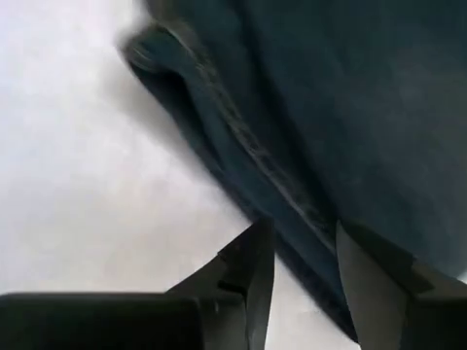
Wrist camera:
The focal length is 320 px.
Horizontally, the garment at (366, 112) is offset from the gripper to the right.
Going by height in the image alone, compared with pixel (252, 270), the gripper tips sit higher.
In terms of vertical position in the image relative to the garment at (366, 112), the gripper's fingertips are further down.
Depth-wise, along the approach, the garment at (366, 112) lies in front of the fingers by 3.7 in.
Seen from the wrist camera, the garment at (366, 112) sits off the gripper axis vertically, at 1.0 in up.
